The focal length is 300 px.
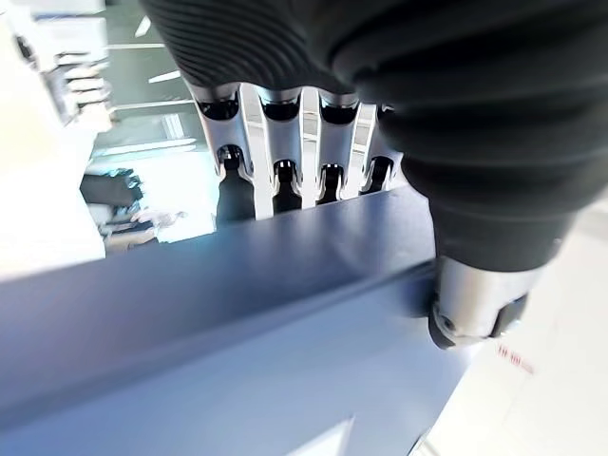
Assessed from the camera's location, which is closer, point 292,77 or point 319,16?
point 319,16

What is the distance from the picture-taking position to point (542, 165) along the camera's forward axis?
5.2 centimetres

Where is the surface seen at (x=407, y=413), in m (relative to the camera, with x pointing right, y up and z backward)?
(0.046, -0.080, -0.141)

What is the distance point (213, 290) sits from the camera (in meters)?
0.077

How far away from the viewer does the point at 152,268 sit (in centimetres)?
8.0

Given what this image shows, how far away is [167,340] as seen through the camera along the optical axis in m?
0.066

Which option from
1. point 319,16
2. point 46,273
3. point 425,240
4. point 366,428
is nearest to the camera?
point 319,16

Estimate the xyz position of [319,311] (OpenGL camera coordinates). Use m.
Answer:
(0.002, -0.017, -0.077)

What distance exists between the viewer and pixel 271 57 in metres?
0.075

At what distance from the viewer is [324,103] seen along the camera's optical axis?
0.124 meters

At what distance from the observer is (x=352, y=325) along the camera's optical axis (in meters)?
0.086

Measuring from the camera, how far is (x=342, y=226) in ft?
0.322

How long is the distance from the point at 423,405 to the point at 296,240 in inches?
4.36

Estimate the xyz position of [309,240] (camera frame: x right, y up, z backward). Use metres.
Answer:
(0.000, 0.001, -0.092)

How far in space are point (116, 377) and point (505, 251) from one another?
0.286ft

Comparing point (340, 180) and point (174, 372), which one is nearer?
point (174, 372)

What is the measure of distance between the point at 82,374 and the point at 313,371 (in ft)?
0.186

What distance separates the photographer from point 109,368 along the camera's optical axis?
6.2cm

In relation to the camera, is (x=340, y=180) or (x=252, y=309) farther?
(x=340, y=180)

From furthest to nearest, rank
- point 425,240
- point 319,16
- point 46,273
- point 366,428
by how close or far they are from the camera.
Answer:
point 366,428, point 425,240, point 46,273, point 319,16

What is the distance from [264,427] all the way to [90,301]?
62 mm

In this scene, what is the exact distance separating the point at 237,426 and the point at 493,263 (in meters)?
0.081

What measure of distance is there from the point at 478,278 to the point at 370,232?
0.035 metres
